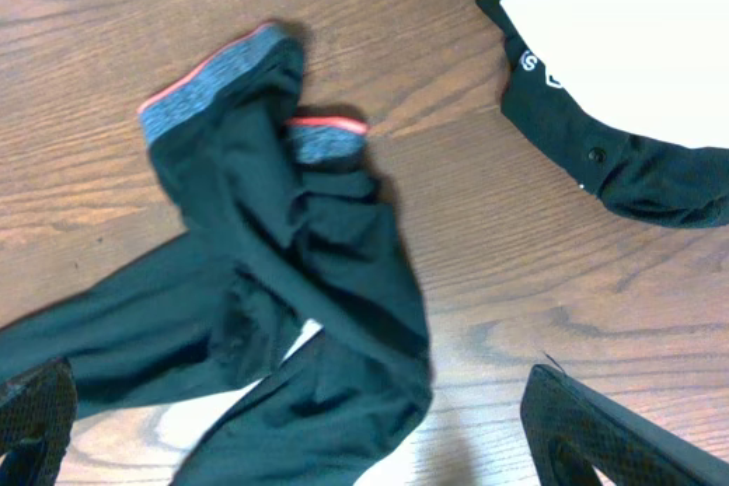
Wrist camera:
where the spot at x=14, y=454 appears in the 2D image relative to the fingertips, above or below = below
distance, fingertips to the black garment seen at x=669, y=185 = 14.2 in
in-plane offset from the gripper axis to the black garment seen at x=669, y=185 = right by 10.5 in, then down by 1.3 in
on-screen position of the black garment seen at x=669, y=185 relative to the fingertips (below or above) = above
